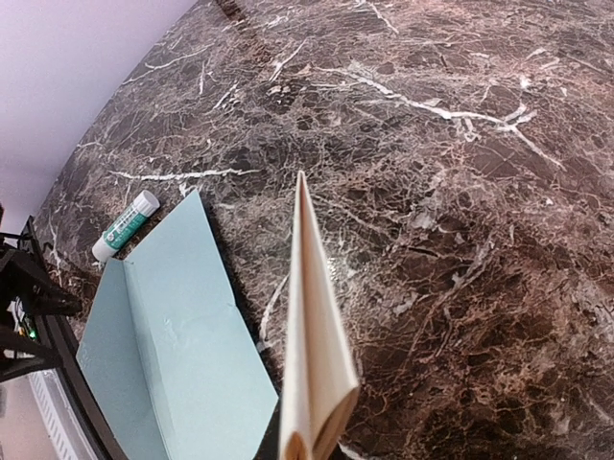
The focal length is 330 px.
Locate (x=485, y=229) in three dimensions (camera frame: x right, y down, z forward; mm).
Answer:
(104, -1, 162)

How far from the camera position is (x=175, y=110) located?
0.39 meters

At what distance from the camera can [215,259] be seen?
24.0cm

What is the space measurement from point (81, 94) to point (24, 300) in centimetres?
53.2

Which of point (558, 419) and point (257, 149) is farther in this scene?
point (257, 149)

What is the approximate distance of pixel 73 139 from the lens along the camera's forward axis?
0.57 m

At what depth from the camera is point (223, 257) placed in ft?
0.78

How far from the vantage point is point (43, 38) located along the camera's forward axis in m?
0.45

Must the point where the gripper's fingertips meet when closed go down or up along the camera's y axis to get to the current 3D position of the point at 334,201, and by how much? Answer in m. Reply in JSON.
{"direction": "up", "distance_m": 0.071}

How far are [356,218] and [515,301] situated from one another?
0.11 meters

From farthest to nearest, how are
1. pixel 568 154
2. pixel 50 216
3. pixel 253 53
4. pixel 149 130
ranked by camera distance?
pixel 50 216 > pixel 149 130 > pixel 253 53 > pixel 568 154

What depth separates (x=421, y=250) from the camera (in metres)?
0.17

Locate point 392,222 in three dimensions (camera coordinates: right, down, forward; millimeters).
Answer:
(56, -5, 190)

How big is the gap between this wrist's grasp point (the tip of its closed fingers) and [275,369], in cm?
9.5

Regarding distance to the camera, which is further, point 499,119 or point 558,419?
point 499,119

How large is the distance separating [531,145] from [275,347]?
20.4 cm

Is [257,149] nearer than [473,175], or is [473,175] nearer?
[473,175]

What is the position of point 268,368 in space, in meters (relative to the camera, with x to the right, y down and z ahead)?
(-0.018, 0.082, 0.185)

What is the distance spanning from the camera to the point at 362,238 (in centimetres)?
19.5

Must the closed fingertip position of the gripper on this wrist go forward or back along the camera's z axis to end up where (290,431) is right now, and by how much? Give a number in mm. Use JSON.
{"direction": "back", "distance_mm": 26}

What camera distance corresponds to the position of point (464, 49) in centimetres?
22.0

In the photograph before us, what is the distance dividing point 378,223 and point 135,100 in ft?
1.61

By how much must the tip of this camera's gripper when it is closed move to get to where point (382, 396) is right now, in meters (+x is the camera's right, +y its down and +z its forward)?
(0.043, 0.033, 0.057)

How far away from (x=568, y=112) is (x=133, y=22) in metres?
0.81

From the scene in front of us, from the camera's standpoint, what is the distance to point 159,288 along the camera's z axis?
0.25m

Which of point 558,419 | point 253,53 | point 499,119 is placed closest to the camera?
point 558,419

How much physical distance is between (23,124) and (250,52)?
513 mm
